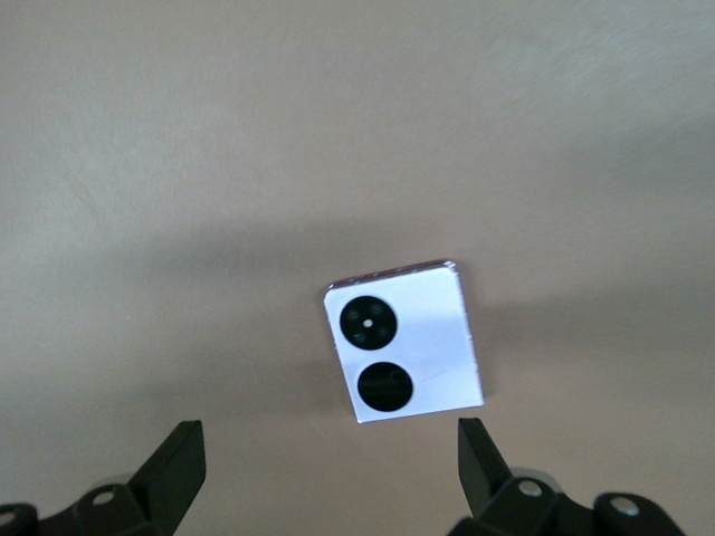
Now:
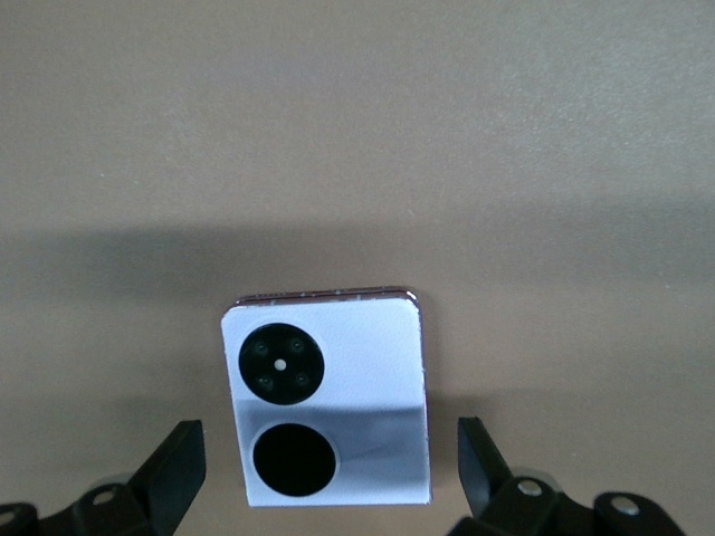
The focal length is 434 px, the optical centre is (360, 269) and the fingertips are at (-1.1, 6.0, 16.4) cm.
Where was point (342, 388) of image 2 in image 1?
[411, 333]
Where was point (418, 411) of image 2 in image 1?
[465, 343]
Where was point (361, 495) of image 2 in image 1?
[434, 405]
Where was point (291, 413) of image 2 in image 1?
[379, 355]
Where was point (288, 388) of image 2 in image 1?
[375, 338]
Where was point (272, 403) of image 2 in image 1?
[365, 350]
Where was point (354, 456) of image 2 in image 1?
[425, 379]
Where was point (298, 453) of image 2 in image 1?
[388, 382]
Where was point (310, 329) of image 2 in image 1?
[384, 297]
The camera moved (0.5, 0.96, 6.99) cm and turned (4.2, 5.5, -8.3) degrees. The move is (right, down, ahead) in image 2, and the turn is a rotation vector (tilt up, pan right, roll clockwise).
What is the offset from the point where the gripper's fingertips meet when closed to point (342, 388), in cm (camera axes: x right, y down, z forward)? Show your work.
Same point in image 1: (411, 333)
Lens distortion: small
Corrected for the turn = (411, 333) rotated by (-4.2, -5.5, 8.3) degrees = (358, 369)
Shift in y = 369 - 388 = -19 px
Pixels from centre = 369 - 269 = 100 px
Depth = (focal length · move down - pixels from centre · move ahead) / shift = (434 · 0.96 - 100 · 6.99) / (-19) = (416.64 - 699) / (-19) = -282.36 / (-19) = 14.9 cm
Right of the camera = (x - centre x) · depth / focal length = (342 - 360) · 14.9 / 434 = -0.6 cm
Down from the camera = (y - centre y) · depth / focal length = (388 - 269) · 14.9 / 434 = 4.1 cm
From the fingertips = (right, down, depth) - fingertips = (-0.6, 4.1, 14.9) - (-1.1, 6.0, 16.4) = (0.5, -1.9, -1.5) cm
If I closed now, would that point be between the fingertips? no
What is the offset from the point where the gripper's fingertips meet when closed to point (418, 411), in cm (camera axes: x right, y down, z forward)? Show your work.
Same point in image 1: (465, 343)
Lens distortion: small
Corrected for the turn = (465, 343) rotated by (-4.2, -5.5, 8.3) degrees = (409, 386)
Shift in y = 386 - 411 = -25 px
Pixels from centre = 386 - 269 = 117 px
Depth = (focal length · move down - pixels from centre · move ahead) / shift = (434 · 0.96 - 117 · 6.99) / (-25) = (416.64 - 817.83) / (-25) = -401.19 / (-25) = 16.0 cm
Right of the camera = (x - centre x) · depth / focal length = (418 - 360) · 16.0 / 434 = 2.1 cm
Down from the camera = (y - centre y) · depth / focal length = (411 - 269) · 16.0 / 434 = 5.2 cm
From the fingertips = (right, down, depth) - fingertips = (2.1, 5.2, 16.0) - (-1.1, 6.0, 16.4) = (3.2, -0.8, -0.4) cm
If I closed now, would that point be between the fingertips? maybe
